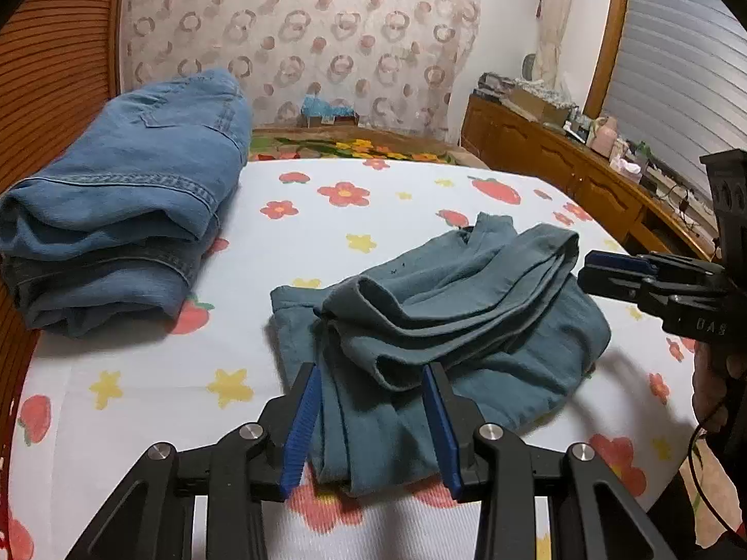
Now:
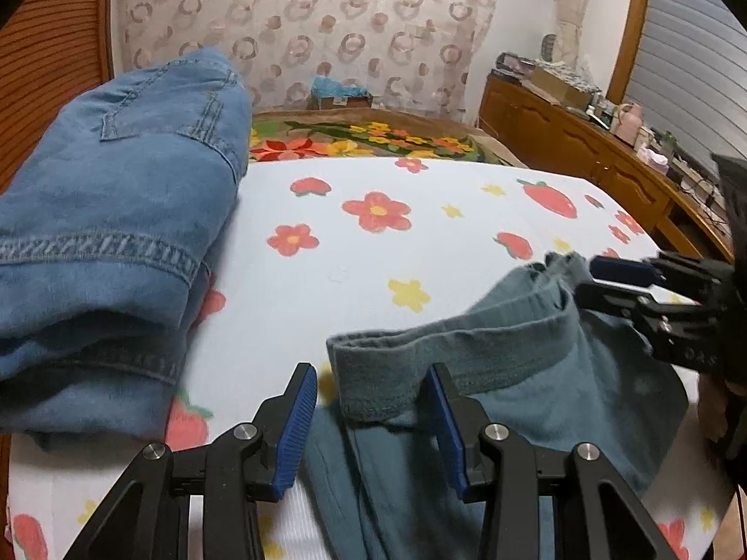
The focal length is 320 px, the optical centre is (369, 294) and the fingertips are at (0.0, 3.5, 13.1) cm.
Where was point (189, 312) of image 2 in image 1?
[205, 241]
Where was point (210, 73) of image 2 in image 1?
[222, 88]
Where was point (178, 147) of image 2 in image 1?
[206, 134]
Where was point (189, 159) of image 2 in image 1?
[213, 142]
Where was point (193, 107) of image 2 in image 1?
[213, 111]
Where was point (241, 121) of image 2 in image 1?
[246, 124]
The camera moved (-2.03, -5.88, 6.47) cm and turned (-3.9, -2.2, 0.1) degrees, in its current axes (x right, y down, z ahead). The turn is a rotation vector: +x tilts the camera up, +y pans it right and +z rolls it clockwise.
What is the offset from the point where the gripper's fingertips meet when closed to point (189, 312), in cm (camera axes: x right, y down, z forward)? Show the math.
Same point in image 1: (205, 241)
Lens distortion: too large to triangulate
Estimated depth ≈ 13.6 cm
Right of the camera ≈ -8.6 cm
Down from the camera ≈ 0.9 cm
Offset = (right, down, depth) - fingertips = (-8.6, 0.9, 13.6) - (0.0, 3.5, 13.1) = (-8.6, -2.6, 0.5) cm
Would closing now pinch that exact spot? no
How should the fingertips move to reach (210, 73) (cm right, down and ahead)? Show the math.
Same point in image 1: (222, 88)
Lens distortion: too large to triangulate
Estimated depth ≈ 18.2 cm
Right of the camera ≈ -12.5 cm
Down from the camera ≈ -17.4 cm
Offset = (right, down, depth) - fingertips = (-12.5, -17.4, 18.2) - (0.0, 3.5, 13.1) = (-12.5, -20.9, 5.1) cm
Would closing now pinch that exact spot? no
